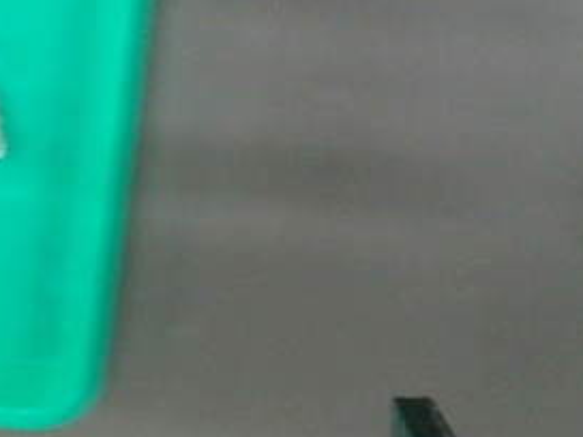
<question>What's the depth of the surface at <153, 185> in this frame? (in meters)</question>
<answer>0.423m</answer>
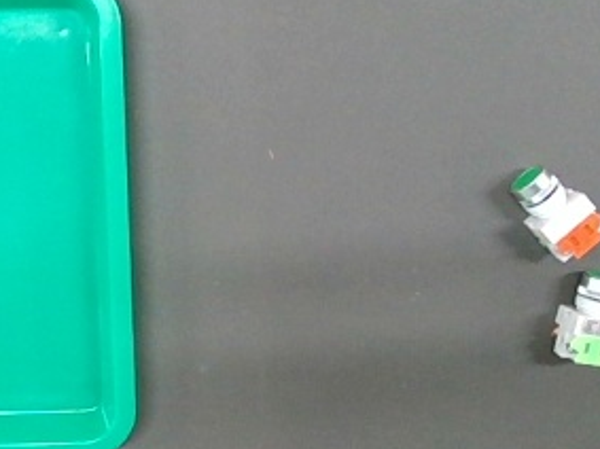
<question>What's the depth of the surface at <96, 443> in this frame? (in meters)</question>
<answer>0.556m</answer>
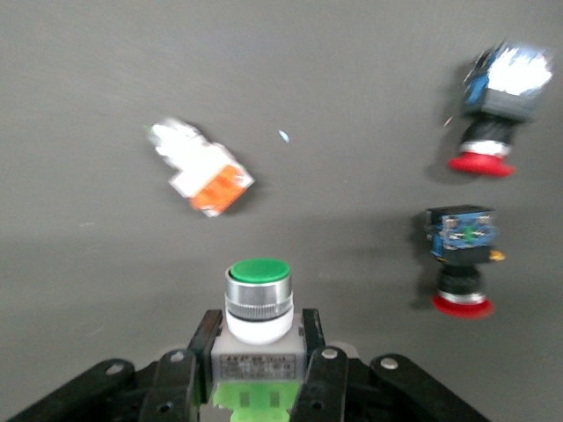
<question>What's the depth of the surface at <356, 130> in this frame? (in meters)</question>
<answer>0.239m</answer>
